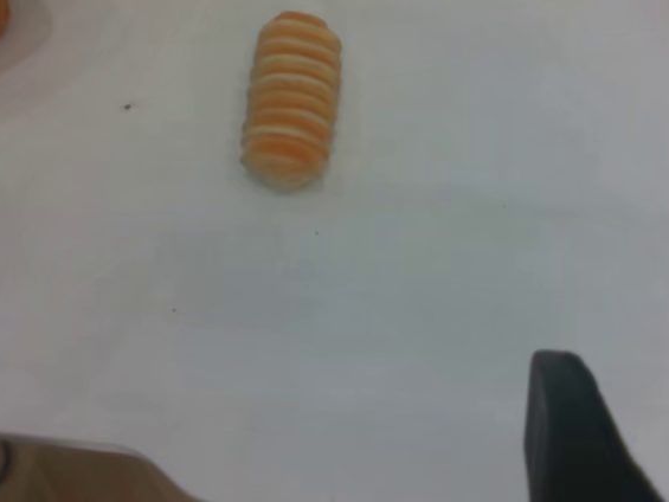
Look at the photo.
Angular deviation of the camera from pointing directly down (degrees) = 28 degrees
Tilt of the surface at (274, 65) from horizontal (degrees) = 12 degrees
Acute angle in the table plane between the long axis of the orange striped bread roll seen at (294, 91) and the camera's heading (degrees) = 6 degrees
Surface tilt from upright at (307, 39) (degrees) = 76 degrees
